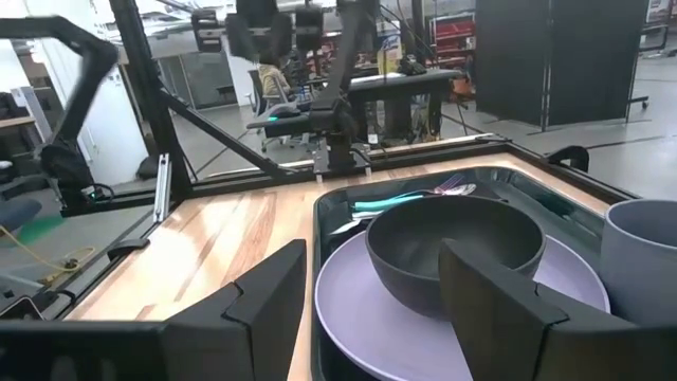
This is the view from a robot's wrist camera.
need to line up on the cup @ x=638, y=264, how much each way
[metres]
right by 0.217 and down by 0.087
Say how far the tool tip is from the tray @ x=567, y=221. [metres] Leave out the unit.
0.443
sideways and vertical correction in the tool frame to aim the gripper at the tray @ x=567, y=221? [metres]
right by 0.286 and down by 0.137
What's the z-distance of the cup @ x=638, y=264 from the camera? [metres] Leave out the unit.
0.261
